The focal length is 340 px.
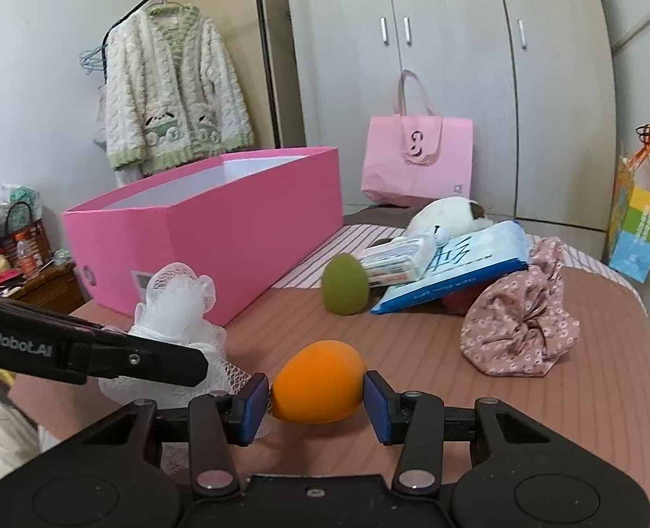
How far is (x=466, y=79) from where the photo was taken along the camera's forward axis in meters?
0.861

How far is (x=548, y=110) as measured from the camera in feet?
2.598

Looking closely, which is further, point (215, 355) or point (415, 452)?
point (215, 355)

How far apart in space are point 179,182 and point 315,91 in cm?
79.4

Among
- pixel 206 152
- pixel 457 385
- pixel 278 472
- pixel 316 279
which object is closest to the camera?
pixel 278 472

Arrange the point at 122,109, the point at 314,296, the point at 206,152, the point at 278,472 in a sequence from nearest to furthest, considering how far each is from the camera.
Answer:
the point at 278,472
the point at 314,296
the point at 122,109
the point at 206,152

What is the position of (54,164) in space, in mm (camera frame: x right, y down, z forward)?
(-1208, -497, 1149)

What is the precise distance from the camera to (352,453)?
154 mm

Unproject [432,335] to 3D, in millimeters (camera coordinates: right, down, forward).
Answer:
(79, 51, 240)

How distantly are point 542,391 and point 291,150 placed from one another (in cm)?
41.6

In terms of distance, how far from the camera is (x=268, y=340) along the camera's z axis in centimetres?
24.9

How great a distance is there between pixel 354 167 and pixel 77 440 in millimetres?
1135

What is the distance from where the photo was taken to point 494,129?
2.922ft

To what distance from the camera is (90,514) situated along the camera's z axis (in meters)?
0.034

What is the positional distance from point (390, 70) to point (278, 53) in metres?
0.525

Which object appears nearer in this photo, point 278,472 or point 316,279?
point 278,472

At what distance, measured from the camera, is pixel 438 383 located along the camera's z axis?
0.638 ft

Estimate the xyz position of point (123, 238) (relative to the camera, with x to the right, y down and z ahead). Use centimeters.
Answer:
(-16.0, -2.4, 24.0)

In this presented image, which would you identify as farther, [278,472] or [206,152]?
[206,152]

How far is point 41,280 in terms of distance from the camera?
895 mm

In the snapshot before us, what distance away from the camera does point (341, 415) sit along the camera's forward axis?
140 millimetres

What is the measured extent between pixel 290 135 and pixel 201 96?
0.397 metres

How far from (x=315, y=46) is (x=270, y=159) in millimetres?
775
